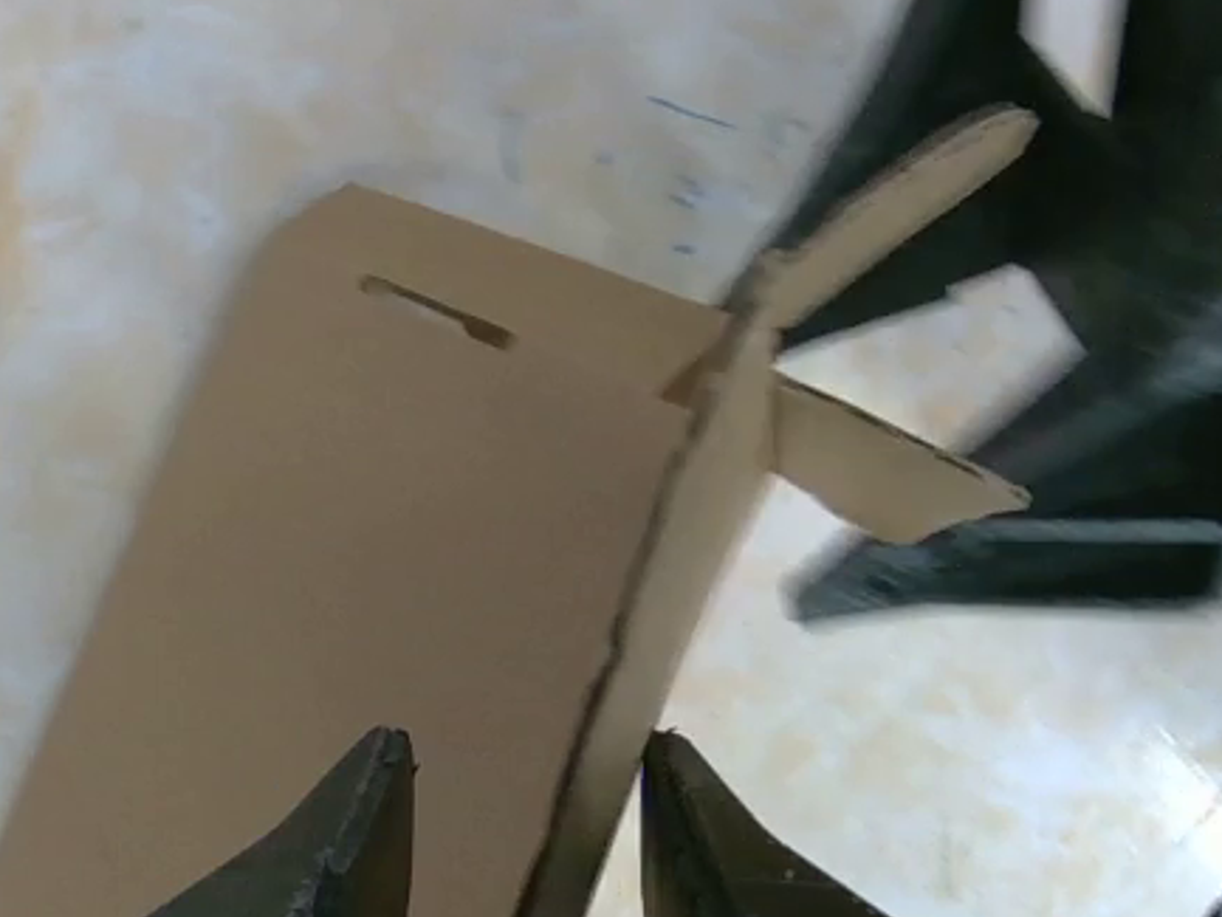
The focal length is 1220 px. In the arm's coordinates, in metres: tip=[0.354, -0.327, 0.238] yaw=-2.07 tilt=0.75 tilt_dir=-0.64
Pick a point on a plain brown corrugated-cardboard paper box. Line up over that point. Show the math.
Plain brown corrugated-cardboard paper box: pixel (402, 554)
Spot straight below the gripper: (524, 767)
Error right in the picture: about -0.010 m
Error up in the picture: about 0.015 m
Picture right, in the arm's axes = (cos(yaw), sin(yaw)) = (cos(-2.07), sin(-2.07)) = (-0.479, -0.878)
Picture up, in the arm's axes = (-sin(yaw), cos(yaw)) = (0.878, -0.479)
Move = error right * picture right + error up * picture up = -0.010 * (-0.479, -0.878) + 0.015 * (0.878, -0.479) = (0.018, 0.002) m
Target = tip + move = (0.354, -0.327) + (0.018, 0.002) = (0.372, -0.325) m
Length of the move = sqrt(0.018^2 + 0.002^2) = 0.018 m
Lined up already (within 0.02 m)? 0.018 < 0.02, so yes
